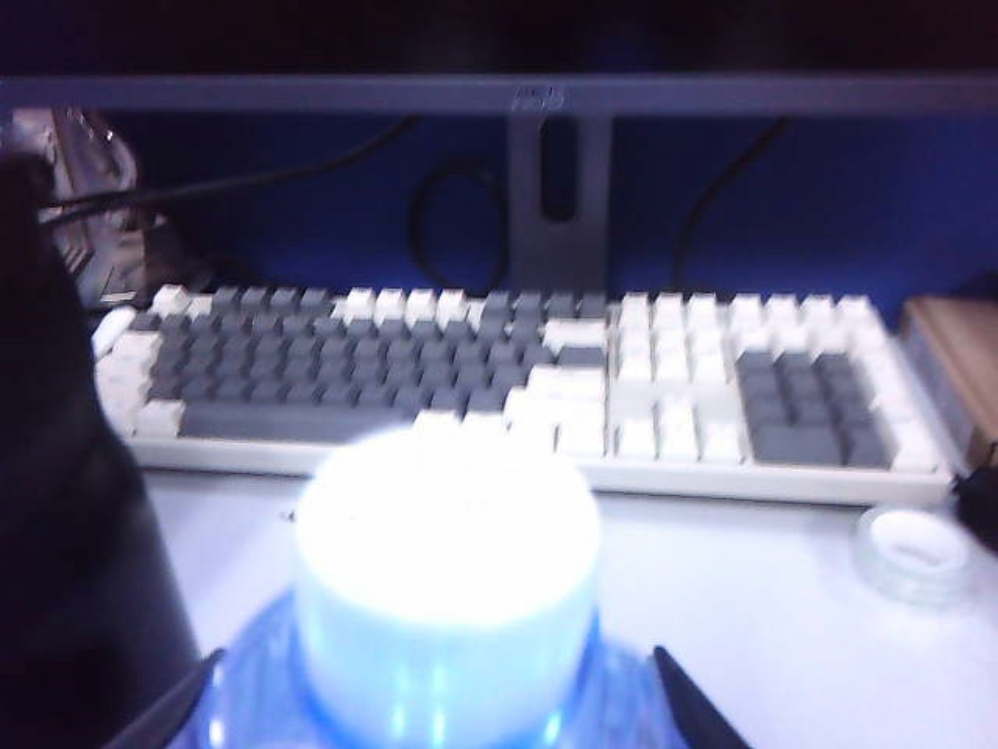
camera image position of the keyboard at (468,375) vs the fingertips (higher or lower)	higher
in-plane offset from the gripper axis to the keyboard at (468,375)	0.7 inches left; 4.5 inches down
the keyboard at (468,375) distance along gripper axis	9.9 inches
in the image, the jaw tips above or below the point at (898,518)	below
